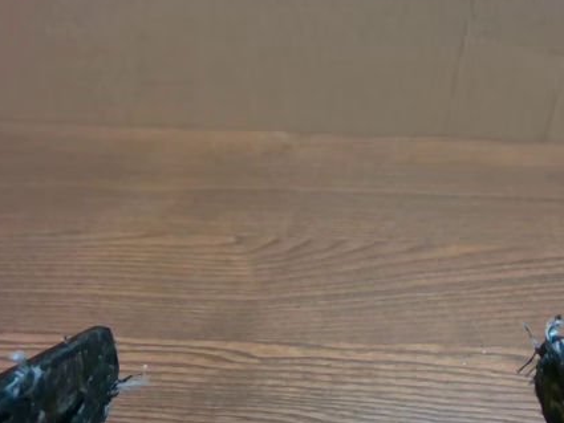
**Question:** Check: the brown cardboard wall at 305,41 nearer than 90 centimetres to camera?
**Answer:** yes

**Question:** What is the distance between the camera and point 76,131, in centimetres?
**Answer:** Close to 63.1 centimetres.

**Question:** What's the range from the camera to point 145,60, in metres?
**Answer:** Approximately 0.596 metres.

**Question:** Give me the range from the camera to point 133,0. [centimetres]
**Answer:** I'd say 55.7 centimetres.

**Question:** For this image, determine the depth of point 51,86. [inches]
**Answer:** It's 24.9 inches away.

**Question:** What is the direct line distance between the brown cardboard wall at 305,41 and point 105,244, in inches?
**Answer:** Best guess: 13.5 inches.

